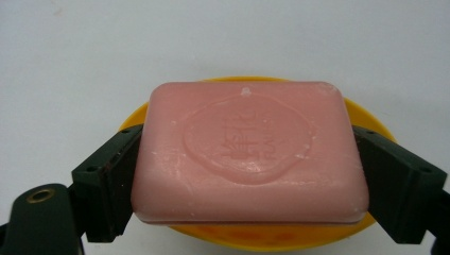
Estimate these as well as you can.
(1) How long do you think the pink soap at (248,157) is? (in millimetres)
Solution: 71mm
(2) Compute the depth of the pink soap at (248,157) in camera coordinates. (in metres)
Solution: 0.072m
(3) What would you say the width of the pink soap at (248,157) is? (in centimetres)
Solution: 4.8cm
